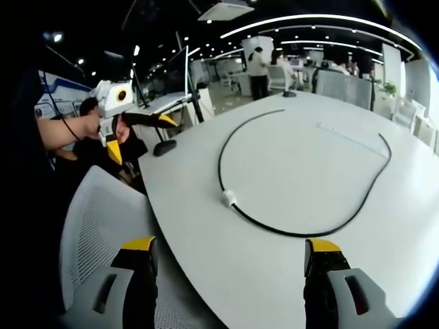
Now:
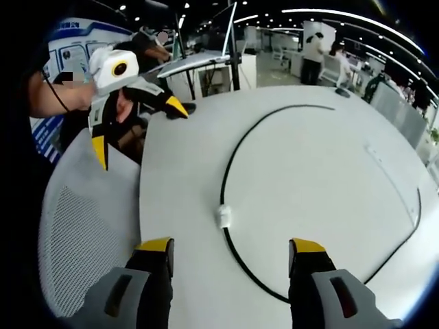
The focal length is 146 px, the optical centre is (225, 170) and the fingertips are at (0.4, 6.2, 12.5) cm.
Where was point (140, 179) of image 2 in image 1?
[150, 202]
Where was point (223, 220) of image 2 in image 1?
[229, 199]
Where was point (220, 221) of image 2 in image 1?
[227, 201]
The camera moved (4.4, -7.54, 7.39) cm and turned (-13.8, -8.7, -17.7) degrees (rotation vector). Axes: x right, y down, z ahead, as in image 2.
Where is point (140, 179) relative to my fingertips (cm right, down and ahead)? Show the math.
Same point in image 1: (150, 202)
Lens distortion: large, but it has little effect on this depth
With the camera's turn undone = (150, 202) rotated by (13.8, 8.7, 17.7) degrees = (176, 147)
Parallax in x = 176 - 140 = 36 px
Pixels from centre = 176 - 225 = -49 px
Depth = (focal length × move right - pixels from centre × move ahead) / parallax = (146 × 4.4 - (-49) × 7.39) / 36 = (642.4 - (-362.11)) / 36 = 1004.51 / 36 = 27.9 cm
Right of the camera ≈ -18.6 cm
Down from the camera ≈ 2.1 cm
From the fingertips = (right, down, depth) - fingertips = (-18.6, 2.1, 27.9) - (0.4, 6.2, 12.5) = (-19.0, -4.1, 15.4) cm
Would closing now pinch that exact spot? no
